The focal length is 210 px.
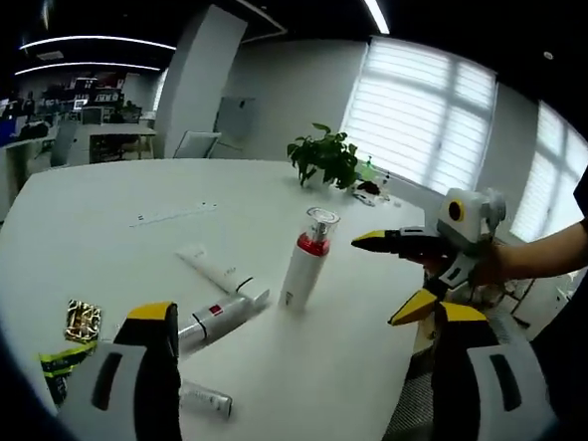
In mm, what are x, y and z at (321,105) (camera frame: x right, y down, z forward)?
(351, -1521, 2462)

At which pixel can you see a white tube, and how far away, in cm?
[221, 318], 23.9 cm

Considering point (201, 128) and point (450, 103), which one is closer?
point (450, 103)

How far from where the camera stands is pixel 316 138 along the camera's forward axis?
102.33 inches

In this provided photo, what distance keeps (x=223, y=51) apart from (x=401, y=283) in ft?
10.701

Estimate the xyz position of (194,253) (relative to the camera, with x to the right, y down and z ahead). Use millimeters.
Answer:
(-193, 64, 372)

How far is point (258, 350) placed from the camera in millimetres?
234

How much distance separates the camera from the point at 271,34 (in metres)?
2.513

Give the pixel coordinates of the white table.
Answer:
[103, 213]

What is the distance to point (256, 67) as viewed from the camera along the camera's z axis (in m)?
2.868

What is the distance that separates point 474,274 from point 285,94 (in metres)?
3.188

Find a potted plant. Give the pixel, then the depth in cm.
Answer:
(326,157), 93.2 cm

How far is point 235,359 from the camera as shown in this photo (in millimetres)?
212

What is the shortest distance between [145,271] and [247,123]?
3334 millimetres

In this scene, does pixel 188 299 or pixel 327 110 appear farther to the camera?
pixel 327 110

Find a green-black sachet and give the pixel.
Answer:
(59, 360)

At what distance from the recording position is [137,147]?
2.387 meters

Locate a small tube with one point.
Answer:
(204, 401)

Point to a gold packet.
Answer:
[83, 320]

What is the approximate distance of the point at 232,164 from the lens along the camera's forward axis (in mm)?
1113

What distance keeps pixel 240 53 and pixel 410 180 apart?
3760mm

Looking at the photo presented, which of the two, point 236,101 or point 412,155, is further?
point 236,101

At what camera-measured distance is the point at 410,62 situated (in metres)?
1.760
